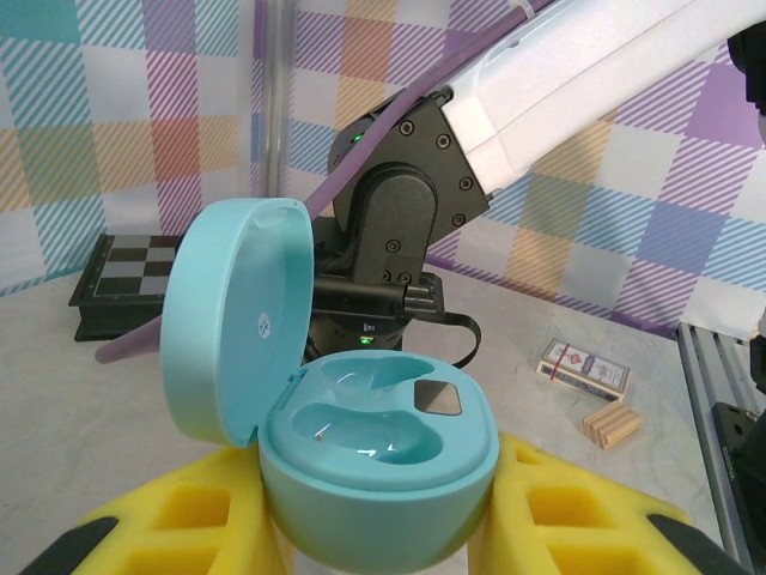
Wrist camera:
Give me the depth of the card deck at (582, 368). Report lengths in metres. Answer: 0.505 m
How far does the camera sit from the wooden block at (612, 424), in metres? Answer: 0.434 m
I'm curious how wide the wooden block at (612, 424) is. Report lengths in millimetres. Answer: 33 mm
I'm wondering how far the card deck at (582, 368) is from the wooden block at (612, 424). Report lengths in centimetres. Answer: 8.2 cm
